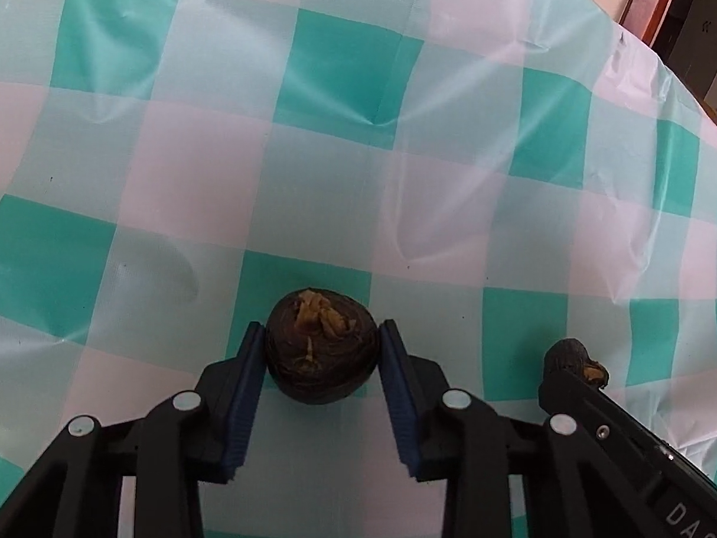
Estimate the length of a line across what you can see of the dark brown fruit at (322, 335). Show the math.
Actual size: about 3.7 cm
Edges: (322, 289), (322, 403)
Size in pixels = 403 - 289 = 114 px
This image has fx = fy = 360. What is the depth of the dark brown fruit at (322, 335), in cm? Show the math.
Distance = focal length * actual size / size in pixels = 360 * 3.7 / 114 = 11.7 cm
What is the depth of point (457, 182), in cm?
16.0
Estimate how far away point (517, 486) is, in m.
0.10
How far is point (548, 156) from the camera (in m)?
0.15
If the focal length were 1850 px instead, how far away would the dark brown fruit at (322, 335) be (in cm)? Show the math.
Distance = focal length * actual size / size in pixels = 1850 * 3.7 / 114 = 60.0 cm
